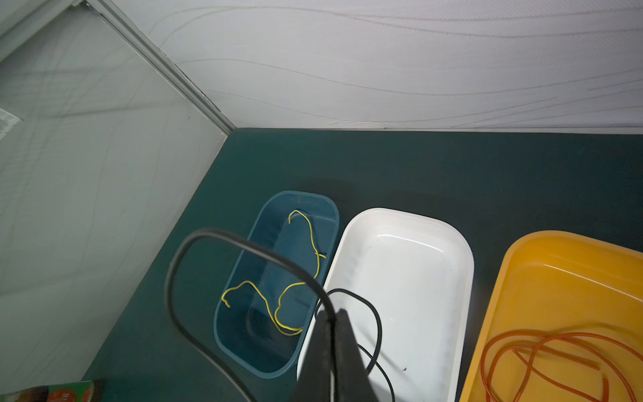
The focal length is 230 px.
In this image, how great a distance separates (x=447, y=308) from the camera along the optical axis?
28.9 centimetres

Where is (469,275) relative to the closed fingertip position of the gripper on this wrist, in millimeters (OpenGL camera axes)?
(148, -33, -151)

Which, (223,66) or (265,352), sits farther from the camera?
(223,66)

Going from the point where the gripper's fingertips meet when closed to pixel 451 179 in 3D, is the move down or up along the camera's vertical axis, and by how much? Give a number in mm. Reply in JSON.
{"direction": "up", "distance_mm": 72}

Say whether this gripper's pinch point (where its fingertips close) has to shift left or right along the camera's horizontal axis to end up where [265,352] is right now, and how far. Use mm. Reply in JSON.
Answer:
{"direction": "left", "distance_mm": 103}

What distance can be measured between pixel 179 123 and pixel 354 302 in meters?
0.642

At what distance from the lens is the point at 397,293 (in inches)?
12.68

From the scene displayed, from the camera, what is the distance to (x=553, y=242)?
24.0cm

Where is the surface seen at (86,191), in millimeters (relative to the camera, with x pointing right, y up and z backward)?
(-536, 4, -489)

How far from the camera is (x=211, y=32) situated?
1.445 ft

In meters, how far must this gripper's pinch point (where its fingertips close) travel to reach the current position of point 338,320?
0.012

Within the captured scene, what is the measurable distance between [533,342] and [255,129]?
0.707 m

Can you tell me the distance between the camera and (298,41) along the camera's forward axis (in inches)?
15.24

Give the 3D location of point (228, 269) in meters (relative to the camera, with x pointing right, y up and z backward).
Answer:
(-0.219, -0.148, -0.470)

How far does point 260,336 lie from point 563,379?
382 mm

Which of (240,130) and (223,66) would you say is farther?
(240,130)

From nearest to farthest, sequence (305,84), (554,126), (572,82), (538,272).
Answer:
(538,272) < (572,82) < (554,126) < (305,84)

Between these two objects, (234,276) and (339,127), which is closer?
(234,276)

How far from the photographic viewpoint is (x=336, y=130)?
1.755 ft

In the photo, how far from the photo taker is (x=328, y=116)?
0.530m

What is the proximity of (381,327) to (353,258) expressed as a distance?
0.094 m

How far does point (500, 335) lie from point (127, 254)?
76.7 centimetres

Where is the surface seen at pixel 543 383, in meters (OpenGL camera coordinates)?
(0.215, -0.183, -0.230)

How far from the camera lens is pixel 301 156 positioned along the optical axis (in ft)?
1.775

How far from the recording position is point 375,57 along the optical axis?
1.193ft

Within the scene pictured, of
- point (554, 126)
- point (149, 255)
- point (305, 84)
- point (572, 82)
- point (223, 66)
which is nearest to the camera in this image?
point (572, 82)

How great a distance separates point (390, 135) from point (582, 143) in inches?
10.99
